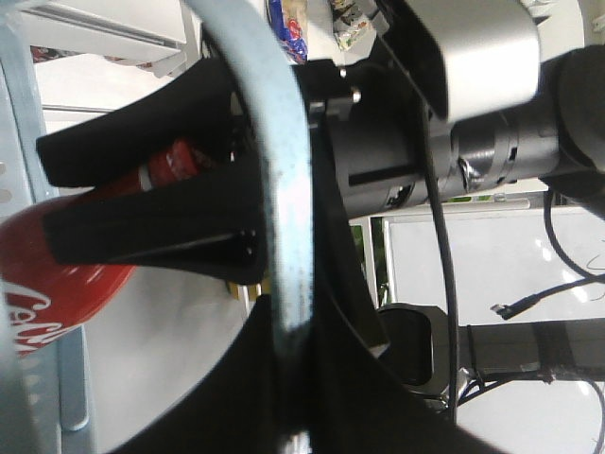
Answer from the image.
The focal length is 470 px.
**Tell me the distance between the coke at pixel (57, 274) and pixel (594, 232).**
114.4 centimeters

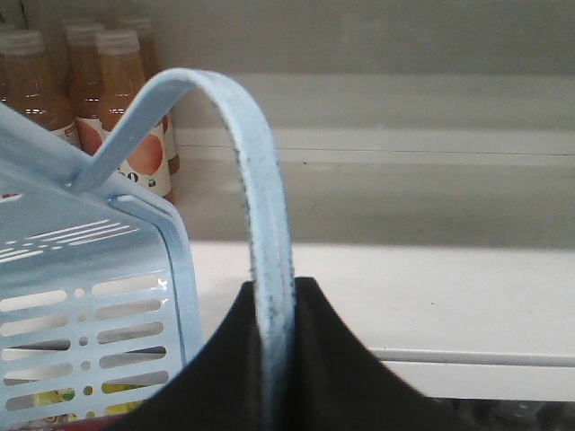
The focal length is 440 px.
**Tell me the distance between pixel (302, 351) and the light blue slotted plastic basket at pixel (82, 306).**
23.1 centimeters

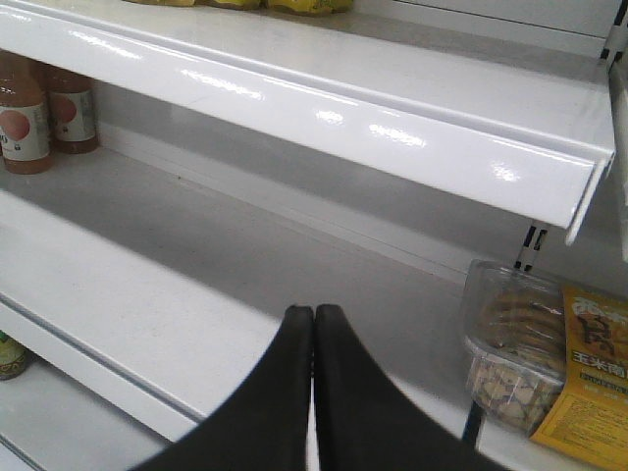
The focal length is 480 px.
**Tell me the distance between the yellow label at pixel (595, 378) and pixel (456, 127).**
28.3 centimeters

